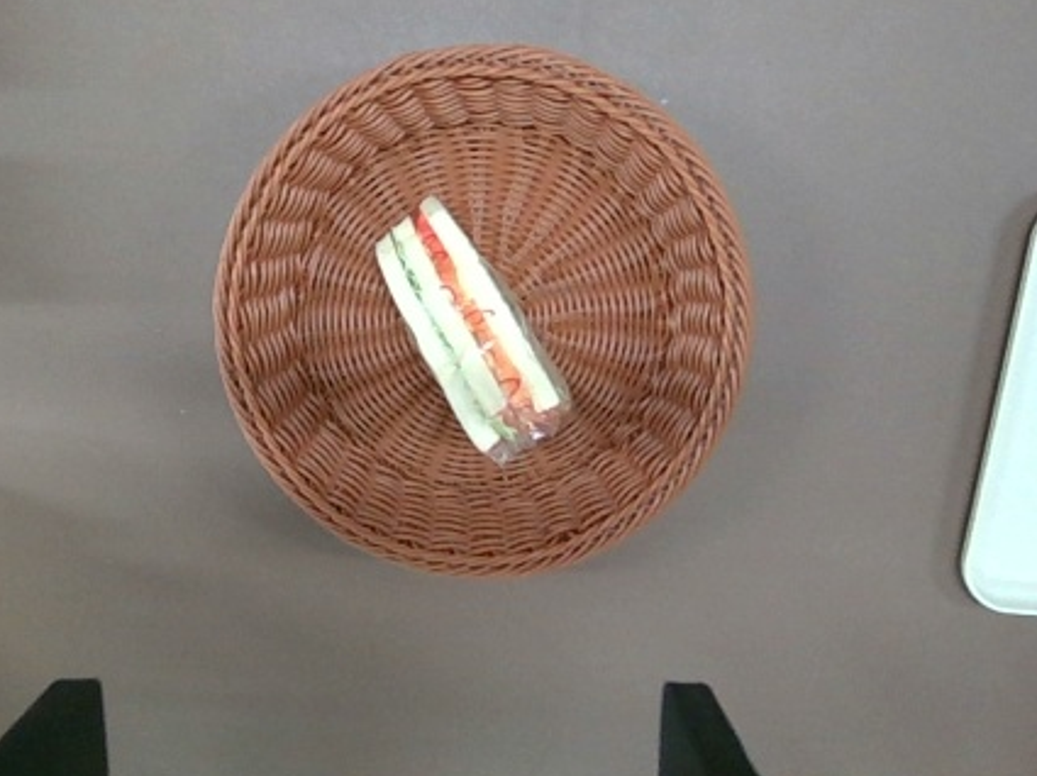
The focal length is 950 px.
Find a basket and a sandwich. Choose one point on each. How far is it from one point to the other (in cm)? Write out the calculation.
Basket: at (313, 435), depth ≈ 56.2 cm
Sandwich: at (472, 335), depth ≈ 47.0 cm
Gap in the image plane ≈ 10.7 cm
Depth gap = 56.2 − 47.0 = 9.2 cm
Distance = √(gap in the image plane² + depth gap²) = √(10.7² + 9.2²) = 14.1 cm
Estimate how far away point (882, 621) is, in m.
0.611
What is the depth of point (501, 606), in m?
0.616
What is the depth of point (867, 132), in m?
0.545
